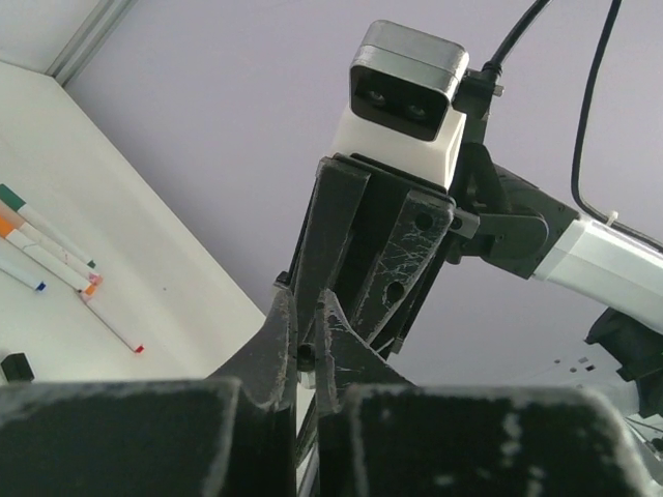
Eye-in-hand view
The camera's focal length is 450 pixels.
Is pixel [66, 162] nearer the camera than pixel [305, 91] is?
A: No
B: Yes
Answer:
B
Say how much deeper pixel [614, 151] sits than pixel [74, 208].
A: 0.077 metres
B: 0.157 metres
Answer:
B
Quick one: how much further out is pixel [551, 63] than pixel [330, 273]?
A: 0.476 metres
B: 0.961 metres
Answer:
A
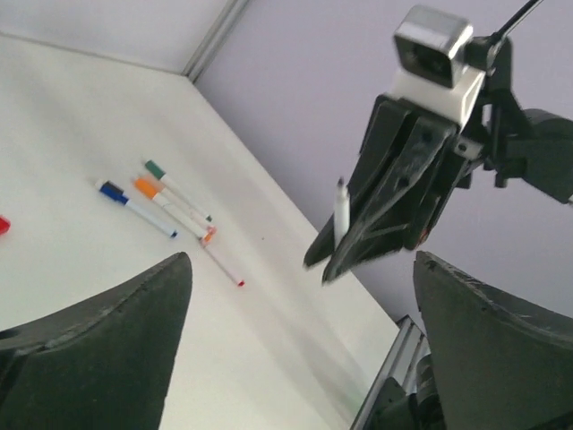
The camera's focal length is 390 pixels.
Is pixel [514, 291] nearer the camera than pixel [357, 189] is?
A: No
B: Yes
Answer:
A
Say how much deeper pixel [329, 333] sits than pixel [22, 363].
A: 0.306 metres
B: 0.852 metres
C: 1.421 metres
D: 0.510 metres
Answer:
D
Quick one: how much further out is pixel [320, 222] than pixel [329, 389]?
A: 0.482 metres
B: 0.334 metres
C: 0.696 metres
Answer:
B
